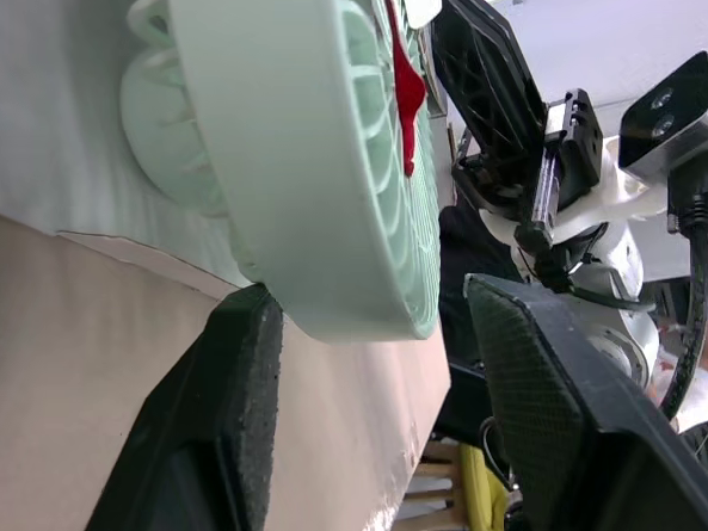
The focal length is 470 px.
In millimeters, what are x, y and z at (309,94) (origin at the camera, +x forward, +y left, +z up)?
(63, 6, 23)

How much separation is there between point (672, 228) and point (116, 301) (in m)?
0.181

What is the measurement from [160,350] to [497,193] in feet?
0.547

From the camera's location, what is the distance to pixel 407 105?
116mm

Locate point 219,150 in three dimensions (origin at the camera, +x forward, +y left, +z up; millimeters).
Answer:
(70, 20, 17)

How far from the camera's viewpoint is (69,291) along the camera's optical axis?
3.90 inches

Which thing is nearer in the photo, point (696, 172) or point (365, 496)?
point (696, 172)

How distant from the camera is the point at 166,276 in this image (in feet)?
0.424

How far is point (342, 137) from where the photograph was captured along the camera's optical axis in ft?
0.210

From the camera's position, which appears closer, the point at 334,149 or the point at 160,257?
the point at 334,149

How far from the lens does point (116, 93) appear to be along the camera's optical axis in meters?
0.120

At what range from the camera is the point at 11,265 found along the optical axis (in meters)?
0.088

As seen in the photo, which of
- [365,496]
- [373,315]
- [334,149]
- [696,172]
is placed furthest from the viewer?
[365,496]

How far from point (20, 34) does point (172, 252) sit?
0.059 meters

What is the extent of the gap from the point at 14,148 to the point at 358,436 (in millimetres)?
214

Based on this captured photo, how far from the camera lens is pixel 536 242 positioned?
0.175 m

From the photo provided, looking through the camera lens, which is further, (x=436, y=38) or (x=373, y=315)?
(x=436, y=38)

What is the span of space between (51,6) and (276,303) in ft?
0.282

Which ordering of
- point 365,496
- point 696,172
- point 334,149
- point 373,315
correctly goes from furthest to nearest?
point 365,496
point 696,172
point 373,315
point 334,149

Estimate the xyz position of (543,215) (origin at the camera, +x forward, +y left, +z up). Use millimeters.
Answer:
(176, -71, 19)

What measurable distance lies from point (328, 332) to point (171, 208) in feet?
0.215

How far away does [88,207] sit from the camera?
10.7 centimetres

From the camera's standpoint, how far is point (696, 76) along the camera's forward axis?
179 mm
